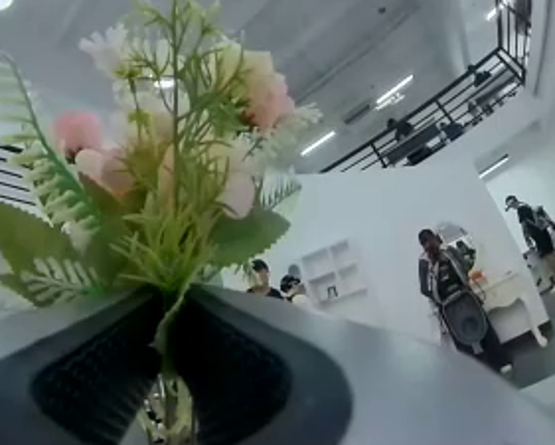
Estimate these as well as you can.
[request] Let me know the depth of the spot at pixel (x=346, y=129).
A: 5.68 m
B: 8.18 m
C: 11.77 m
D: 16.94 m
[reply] B
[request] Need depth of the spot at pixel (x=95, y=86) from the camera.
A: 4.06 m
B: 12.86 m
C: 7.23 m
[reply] A
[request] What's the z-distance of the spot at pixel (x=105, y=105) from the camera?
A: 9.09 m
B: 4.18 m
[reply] B
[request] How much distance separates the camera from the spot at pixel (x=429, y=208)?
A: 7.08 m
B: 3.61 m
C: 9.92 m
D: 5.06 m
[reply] B
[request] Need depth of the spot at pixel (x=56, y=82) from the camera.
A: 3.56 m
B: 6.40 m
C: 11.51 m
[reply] A
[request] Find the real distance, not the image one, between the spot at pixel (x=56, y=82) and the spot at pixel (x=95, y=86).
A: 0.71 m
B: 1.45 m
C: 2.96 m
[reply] A
